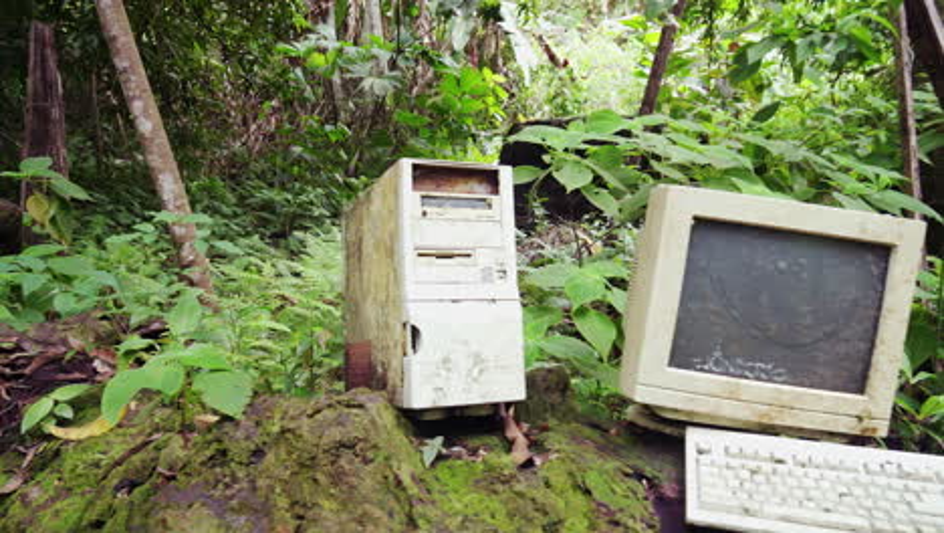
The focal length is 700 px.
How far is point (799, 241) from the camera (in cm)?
96.2
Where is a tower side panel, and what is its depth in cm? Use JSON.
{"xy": [376, 281], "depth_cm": 101.5}
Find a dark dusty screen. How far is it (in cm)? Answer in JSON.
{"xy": [779, 305], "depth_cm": 96.9}
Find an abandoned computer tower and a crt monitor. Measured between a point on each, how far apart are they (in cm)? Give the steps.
Abandoned computer tower: pixel (434, 287), depth: about 88.9 cm
Crt monitor: pixel (767, 311), depth: about 96.9 cm
Offset across the image: about 45.9 cm
Depth offset = 96.9 - 88.9 = 8.0 cm
Total distance = sqrt(offset across the image^2 + depth offset^2) = sqrt(45.9^2 + 8.0^2) = 46.6 cm
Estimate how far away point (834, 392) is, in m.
0.967
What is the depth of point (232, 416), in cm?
86.3
